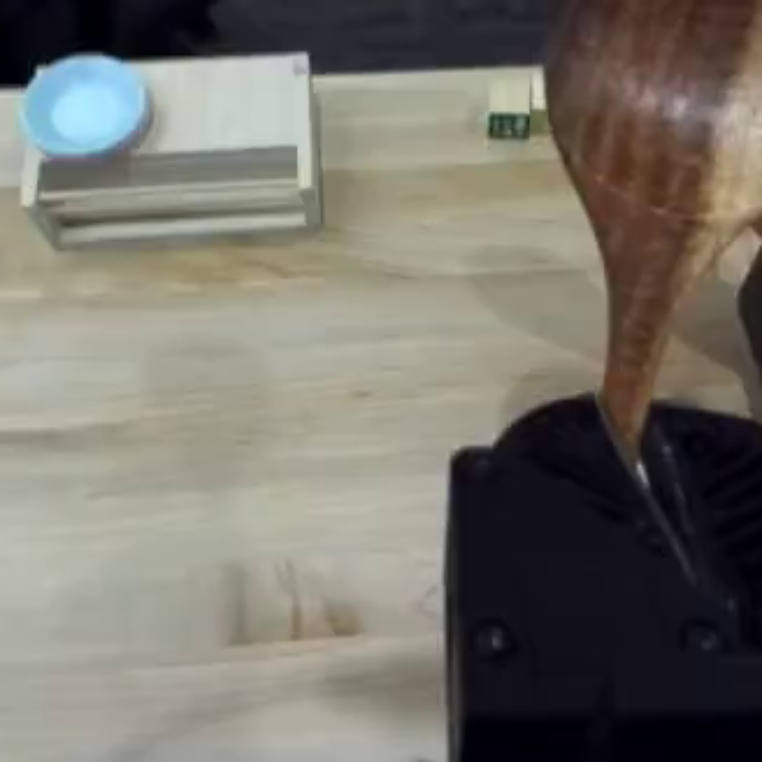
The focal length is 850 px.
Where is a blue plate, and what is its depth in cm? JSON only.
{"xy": [89, 91], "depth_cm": 55.2}
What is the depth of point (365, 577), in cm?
49.5
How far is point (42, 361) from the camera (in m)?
0.55
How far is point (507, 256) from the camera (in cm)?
58.7
